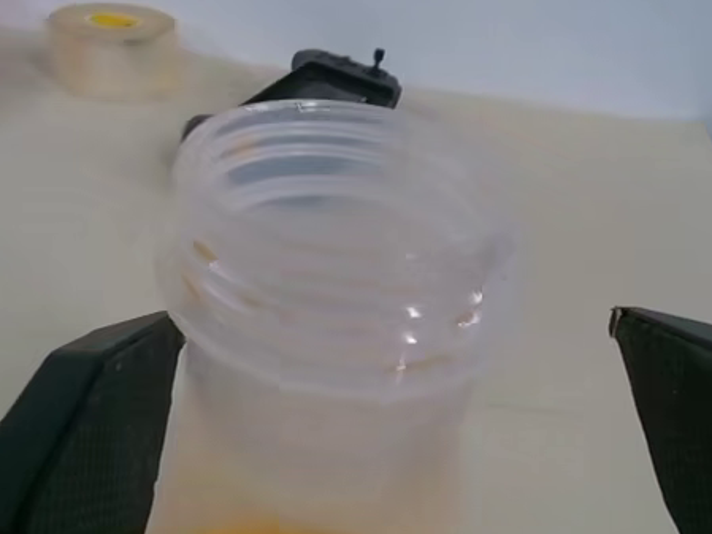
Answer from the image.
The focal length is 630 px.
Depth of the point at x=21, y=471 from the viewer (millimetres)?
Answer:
59 mm.
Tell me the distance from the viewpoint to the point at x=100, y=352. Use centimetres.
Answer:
7.5 cm.
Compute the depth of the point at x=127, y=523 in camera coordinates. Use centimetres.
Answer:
7.6 cm.
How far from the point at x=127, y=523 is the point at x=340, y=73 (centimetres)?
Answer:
52.9 cm.
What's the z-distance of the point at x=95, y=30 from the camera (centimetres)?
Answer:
51.6 cm.
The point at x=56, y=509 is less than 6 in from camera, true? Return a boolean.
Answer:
True
